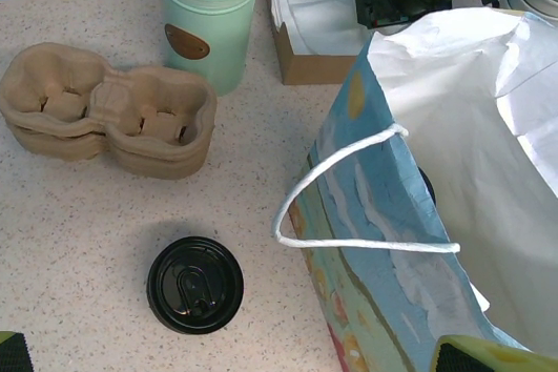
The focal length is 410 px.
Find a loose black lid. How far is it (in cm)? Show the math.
Location: (194, 285)
Endpoints: (194, 236), (194, 334)
Size in pixels = 334 − 236 = 98 px
Actual size ≈ 9.0 cm
Distance = focal length × actual size / size in pixels = 410 × 9.0 / 98 = 37.7 cm
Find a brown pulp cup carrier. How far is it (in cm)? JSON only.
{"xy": [106, 110], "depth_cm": 40.8}
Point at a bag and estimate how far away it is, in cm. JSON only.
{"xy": [411, 268], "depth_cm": 23.0}
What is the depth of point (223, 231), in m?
0.46
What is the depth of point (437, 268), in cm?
20.4
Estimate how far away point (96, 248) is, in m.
0.45
